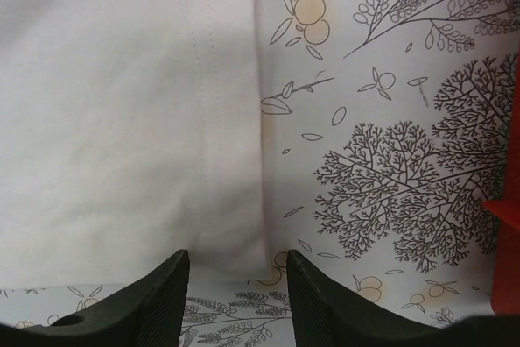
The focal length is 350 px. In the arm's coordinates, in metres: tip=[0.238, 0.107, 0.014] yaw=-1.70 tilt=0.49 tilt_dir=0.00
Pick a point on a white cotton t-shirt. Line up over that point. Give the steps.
White cotton t-shirt: pixel (110, 148)
Going straight down, the gripper lands at: (237, 253)
Offset right in the picture ≈ -0.050 m
Offset up in the picture ≈ 0.047 m
Picture right, in the arm's axes = (cos(yaw), sin(yaw)) = (cos(-1.70), sin(-1.70)) = (-0.129, -0.992)
Picture up, in the arm's axes = (-sin(yaw), cos(yaw)) = (0.992, -0.129)
Move = offset right × picture right + offset up × picture up = -0.050 × (-0.129, -0.992) + 0.047 × (0.992, -0.129) = (0.053, 0.044) m
Goal = tip + move = (0.238, 0.107) + (0.053, 0.044) = (0.291, 0.151) m
Length of the move = √(0.053² + 0.044²) = 0.069 m
Lined up to begin with (within 0.02 m)? 0.069 ≥ 0.02, so no
